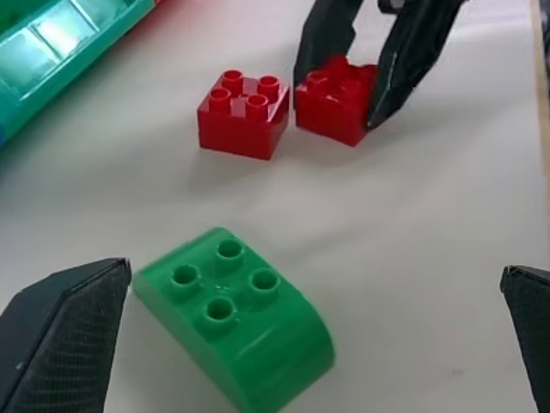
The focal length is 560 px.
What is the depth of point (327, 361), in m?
0.153
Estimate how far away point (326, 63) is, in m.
0.247
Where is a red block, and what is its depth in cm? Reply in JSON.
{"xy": [244, 111], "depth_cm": 22.1}
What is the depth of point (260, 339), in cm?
14.5
